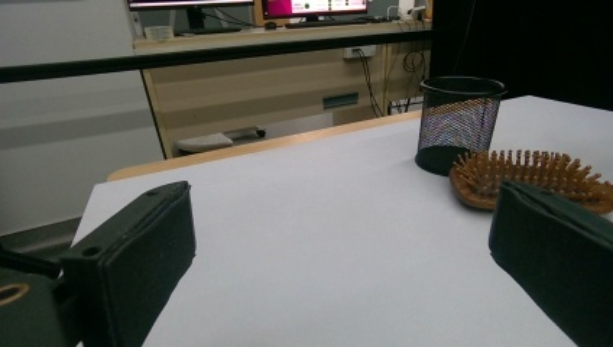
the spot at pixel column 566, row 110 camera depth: 56 centimeters
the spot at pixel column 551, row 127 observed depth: 49 centimeters
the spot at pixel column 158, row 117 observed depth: 134 centimeters
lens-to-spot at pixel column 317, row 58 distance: 151 centimeters
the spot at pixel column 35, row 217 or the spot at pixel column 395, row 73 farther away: the spot at pixel column 395, row 73
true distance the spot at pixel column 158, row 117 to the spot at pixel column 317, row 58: 78 centimeters
